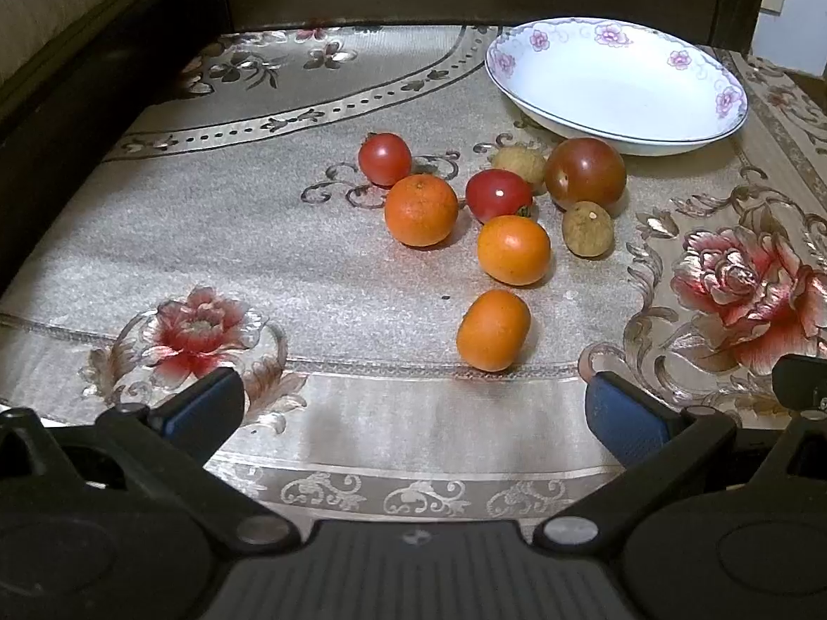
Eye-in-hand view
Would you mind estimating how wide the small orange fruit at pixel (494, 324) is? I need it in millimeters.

about 24 mm

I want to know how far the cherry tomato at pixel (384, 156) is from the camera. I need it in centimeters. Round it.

about 27 cm

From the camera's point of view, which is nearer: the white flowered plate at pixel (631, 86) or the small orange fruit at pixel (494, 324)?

the small orange fruit

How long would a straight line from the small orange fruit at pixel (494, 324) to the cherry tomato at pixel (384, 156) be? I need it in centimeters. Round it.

about 12 cm

